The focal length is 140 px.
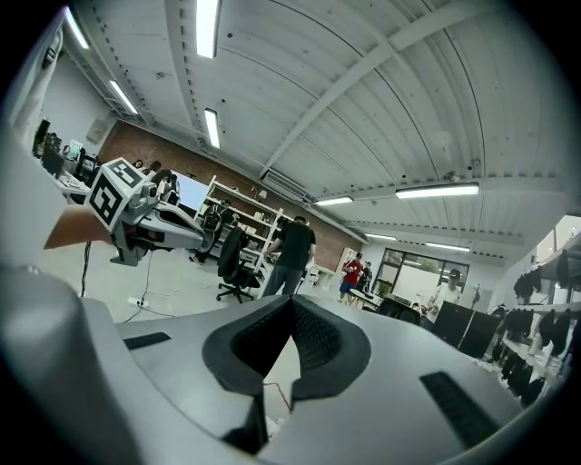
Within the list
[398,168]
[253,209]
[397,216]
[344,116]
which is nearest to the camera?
[344,116]

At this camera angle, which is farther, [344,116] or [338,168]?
[338,168]

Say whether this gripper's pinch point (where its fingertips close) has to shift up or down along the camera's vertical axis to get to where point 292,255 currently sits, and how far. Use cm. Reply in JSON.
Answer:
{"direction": "down", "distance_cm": 28.9}

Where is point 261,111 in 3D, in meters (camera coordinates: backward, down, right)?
(-1.792, -1.895, -0.474)

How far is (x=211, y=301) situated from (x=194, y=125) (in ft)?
12.28

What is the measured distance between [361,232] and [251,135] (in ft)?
15.59

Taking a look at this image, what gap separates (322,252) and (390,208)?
2.92 meters

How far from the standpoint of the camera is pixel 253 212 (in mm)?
4217

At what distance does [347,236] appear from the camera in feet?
18.46

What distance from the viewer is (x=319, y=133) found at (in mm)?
1879

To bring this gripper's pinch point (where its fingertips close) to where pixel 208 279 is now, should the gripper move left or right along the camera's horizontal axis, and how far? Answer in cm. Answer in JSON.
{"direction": "left", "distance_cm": 158.7}

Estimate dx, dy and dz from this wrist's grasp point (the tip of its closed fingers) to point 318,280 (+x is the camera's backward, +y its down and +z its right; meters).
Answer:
(-4.879, 1.907, 1.029)

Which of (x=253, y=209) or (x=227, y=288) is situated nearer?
(x=227, y=288)

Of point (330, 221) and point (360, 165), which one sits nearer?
point (360, 165)

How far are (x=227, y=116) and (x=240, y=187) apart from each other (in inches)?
88.06

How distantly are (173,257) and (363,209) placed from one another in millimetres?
5045

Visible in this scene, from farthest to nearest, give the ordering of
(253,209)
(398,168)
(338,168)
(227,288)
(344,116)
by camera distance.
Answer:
(253,209) → (338,168) → (227,288) → (398,168) → (344,116)

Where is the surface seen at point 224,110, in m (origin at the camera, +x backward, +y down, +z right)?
(-1.939, -2.211, -1.243)

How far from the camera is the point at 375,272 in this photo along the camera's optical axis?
4.60 m

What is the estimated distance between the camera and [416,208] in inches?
94.92

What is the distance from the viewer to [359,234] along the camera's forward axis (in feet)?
16.68

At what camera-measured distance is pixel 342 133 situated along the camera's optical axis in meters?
1.68

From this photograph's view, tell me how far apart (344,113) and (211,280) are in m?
3.44

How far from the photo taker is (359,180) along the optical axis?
8.661ft

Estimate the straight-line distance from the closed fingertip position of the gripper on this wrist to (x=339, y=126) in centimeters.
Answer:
220.2

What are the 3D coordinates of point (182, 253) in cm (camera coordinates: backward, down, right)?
(-276.4, 60.3, -259.5)

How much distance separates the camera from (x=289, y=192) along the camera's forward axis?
4.16 meters
